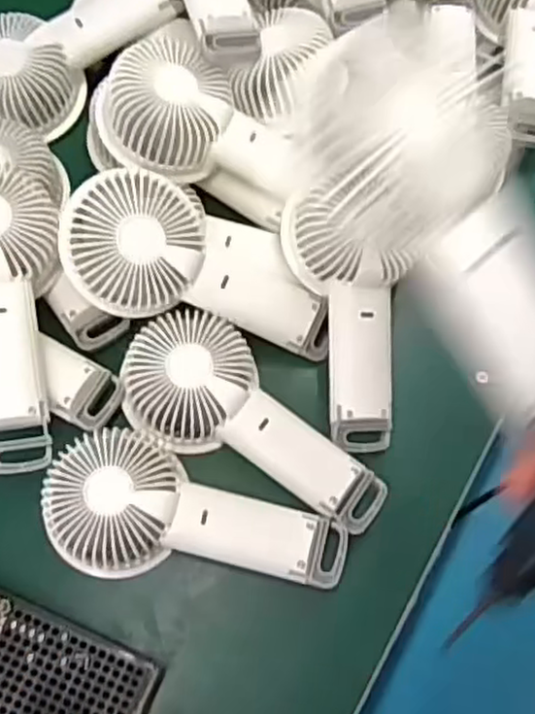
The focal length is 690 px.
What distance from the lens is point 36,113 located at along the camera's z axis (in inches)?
20.23

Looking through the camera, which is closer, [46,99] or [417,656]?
[46,99]

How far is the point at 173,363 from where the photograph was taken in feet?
1.394

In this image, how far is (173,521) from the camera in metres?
0.395

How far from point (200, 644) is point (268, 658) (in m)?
0.043

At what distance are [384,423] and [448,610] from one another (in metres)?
0.728

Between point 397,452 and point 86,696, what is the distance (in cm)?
23.6

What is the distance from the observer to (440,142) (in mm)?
266

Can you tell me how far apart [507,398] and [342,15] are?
0.311m

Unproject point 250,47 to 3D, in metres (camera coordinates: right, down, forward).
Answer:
(-0.011, -0.199, 0.466)

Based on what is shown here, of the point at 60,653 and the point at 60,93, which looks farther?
the point at 60,93

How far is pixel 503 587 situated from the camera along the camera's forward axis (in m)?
0.329

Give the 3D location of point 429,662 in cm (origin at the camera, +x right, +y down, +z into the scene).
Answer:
(24.9, 47.1, 104.3)

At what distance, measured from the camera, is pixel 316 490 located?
0.418 meters

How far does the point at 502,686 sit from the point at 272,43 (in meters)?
0.983

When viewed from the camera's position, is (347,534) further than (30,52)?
No

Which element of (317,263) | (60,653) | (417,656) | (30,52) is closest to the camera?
(60,653)

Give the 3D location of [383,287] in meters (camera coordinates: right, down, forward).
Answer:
(0.072, -0.042, 0.438)

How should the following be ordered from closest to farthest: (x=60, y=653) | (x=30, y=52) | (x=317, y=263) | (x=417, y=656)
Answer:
(x=60, y=653), (x=317, y=263), (x=30, y=52), (x=417, y=656)

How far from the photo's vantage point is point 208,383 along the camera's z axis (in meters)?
0.422

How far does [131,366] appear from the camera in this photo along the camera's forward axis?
0.434 meters

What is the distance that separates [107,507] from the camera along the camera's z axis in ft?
1.286

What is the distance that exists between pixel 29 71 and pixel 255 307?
239mm
